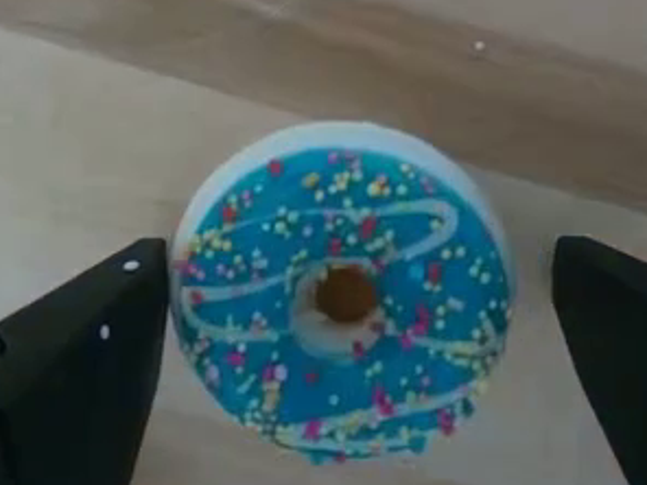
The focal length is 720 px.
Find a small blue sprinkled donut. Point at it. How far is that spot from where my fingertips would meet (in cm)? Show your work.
Where the fingertips would meet: pixel (362, 264), depth ≈ 10.9 cm
Small blue sprinkled donut: pixel (342, 293), depth ≈ 9.6 cm
Ahead = object depth − fingertip depth = 9.6 − 10.9 = -1.3 cm
Right of the fingertips ≈ -0.4 cm
Down from the fingertips ≈ 0.2 cm
Distance = √(ahead² + right² + down²) = √((-1.3)² + (-0.4)² + 0.2²) = 1.4 cm
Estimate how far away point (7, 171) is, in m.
0.11
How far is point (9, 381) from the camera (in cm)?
6.4
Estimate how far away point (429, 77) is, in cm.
10.6
